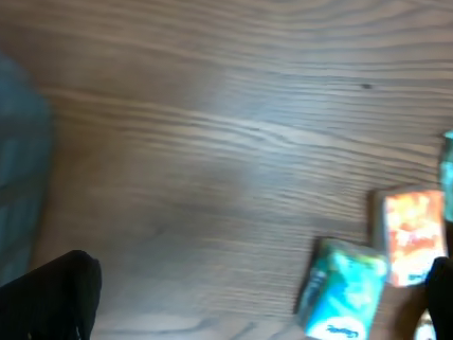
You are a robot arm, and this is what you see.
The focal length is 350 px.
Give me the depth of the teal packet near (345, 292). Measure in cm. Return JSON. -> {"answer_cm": 25.6}
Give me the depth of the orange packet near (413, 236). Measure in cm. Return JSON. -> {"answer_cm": 27.2}
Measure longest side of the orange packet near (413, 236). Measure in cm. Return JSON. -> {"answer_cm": 7.6}
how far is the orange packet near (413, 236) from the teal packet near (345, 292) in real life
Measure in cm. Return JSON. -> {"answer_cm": 7.1}
